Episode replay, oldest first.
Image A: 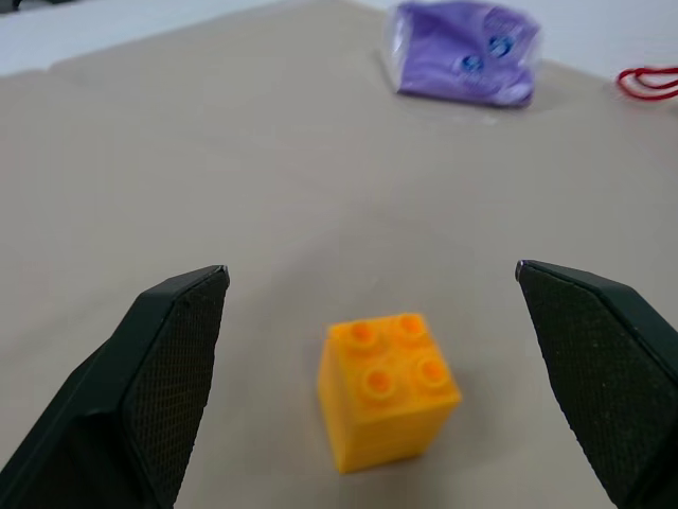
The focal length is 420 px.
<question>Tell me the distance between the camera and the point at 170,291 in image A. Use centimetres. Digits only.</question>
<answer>7.7</answer>
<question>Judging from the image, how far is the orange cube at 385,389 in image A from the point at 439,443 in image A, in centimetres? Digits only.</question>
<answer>4.0</answer>
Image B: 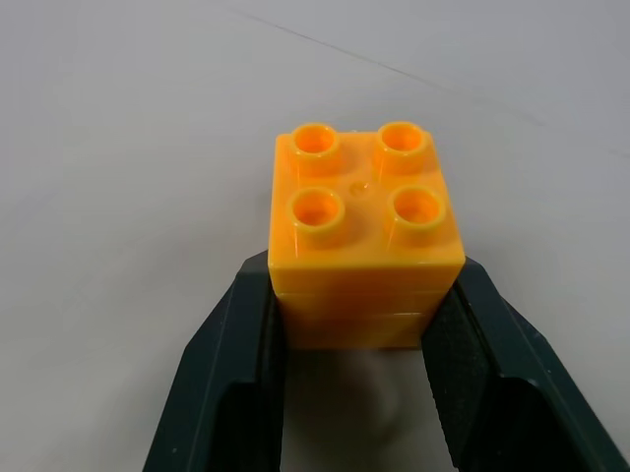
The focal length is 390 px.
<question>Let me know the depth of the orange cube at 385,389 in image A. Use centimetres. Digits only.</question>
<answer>11.9</answer>
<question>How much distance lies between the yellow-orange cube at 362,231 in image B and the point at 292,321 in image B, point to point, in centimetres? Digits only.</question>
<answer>2.3</answer>
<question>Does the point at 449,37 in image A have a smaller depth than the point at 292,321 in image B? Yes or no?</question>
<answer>No</answer>
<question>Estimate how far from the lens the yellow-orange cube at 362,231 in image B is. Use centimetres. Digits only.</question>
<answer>6.8</answer>
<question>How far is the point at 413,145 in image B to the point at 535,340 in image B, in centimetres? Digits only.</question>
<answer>4.3</answer>
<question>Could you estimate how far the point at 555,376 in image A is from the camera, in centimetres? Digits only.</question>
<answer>8.7</answer>
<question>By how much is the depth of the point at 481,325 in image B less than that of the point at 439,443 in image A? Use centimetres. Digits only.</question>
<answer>8.0</answer>
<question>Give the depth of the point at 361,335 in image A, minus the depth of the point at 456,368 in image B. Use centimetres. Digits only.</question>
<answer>6.3</answer>
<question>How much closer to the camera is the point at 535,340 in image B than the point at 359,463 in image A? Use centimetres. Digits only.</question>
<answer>7.0</answer>
